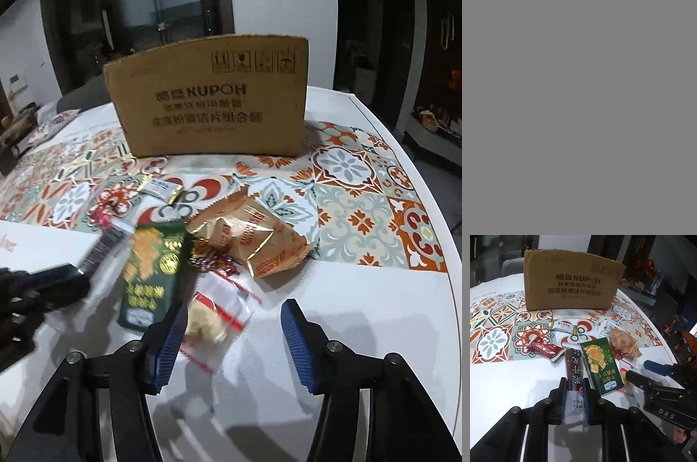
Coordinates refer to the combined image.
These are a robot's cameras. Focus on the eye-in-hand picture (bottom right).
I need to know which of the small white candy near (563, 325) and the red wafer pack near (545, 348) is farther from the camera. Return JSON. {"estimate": "small white candy"}
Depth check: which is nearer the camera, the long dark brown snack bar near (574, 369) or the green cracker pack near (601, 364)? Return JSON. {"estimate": "long dark brown snack bar"}
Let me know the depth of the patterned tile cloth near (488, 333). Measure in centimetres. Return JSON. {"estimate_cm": 16.7}
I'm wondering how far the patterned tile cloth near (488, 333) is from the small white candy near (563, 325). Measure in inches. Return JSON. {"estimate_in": 6.8}
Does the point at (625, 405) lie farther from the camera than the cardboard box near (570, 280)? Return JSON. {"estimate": false}
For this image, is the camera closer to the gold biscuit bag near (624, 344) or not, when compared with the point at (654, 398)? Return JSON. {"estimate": false}
